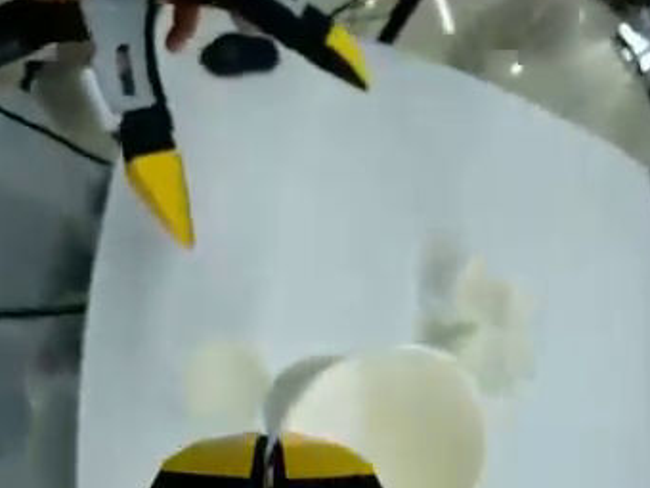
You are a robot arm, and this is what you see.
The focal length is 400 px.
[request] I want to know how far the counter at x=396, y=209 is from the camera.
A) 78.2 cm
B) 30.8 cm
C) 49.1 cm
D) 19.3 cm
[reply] C)
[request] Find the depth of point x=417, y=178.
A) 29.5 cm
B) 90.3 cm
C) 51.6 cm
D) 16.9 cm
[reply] C)
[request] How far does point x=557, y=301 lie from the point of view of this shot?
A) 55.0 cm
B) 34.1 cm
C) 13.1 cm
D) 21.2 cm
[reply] A)
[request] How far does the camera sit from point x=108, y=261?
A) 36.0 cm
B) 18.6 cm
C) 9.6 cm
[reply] A)
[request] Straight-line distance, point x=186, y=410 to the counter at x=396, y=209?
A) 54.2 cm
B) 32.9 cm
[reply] B)
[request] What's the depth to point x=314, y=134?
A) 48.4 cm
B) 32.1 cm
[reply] A)
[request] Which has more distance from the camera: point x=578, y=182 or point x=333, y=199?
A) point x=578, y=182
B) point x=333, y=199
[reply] A)
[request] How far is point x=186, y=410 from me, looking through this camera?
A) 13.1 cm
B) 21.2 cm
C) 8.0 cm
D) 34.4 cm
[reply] D)
